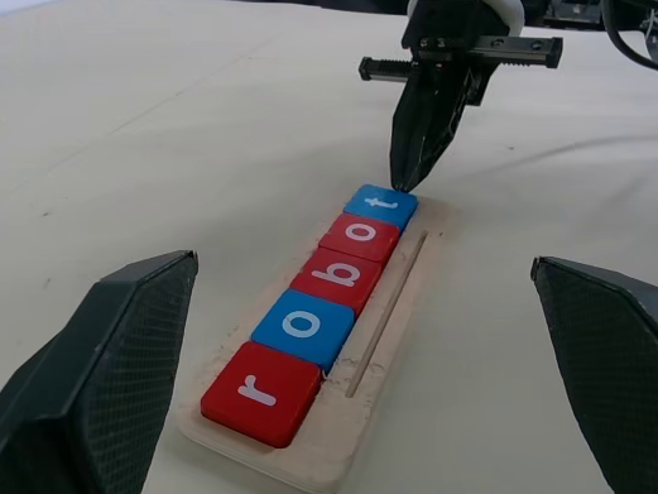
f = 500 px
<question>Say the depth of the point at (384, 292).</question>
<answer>0.200 meters</answer>
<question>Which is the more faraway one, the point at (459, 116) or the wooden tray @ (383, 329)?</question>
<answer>the point at (459, 116)</answer>
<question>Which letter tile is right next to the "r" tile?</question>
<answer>the blue "o" tile</answer>
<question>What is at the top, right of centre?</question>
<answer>a black robot gripper</answer>
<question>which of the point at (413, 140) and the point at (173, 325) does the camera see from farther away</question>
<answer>the point at (413, 140)</answer>
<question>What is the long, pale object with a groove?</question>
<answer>a wooden tray</answer>
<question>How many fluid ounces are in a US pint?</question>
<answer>16 fluid ounces</answer>
